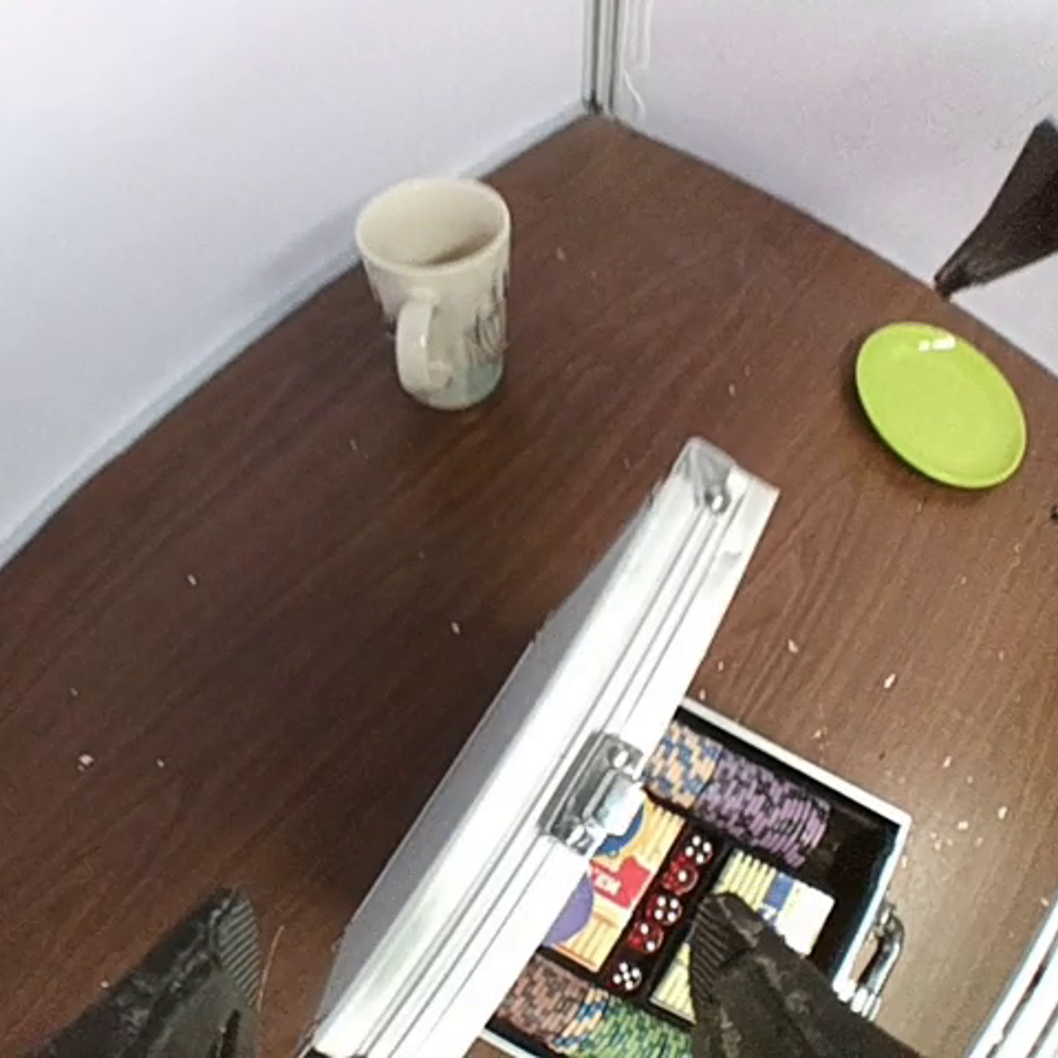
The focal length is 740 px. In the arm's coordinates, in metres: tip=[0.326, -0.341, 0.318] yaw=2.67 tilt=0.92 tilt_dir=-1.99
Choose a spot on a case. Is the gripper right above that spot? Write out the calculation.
Case: at (552, 770)
Spot straight below the gripper: (495, 929)
Gap right in the picture ~ 0.013 m
Gap up in the picture ~ 0.038 m
Picture right, in the arm's axes = (cos(yaw), sin(yaw)) = (cos(2.67), sin(2.67)) = (-0.891, 0.454)
Picture up, in the arm's axes = (-sin(yaw), cos(yaw)) = (-0.454, -0.891)
Move = gap right * picture right + gap up * picture up = 0.013 * (-0.891, 0.454) + 0.038 * (-0.454, -0.891) = (-0.029, -0.028) m
New position = tip + move = (0.326, -0.341) + (-0.029, -0.028) = (0.297, -0.369) m
Distance to move = sqrt((-0.029)**2 + (-0.028)**2) = 0.040 m
Lined up (within 0.02 m)? 0.040 >= 0.02, so no
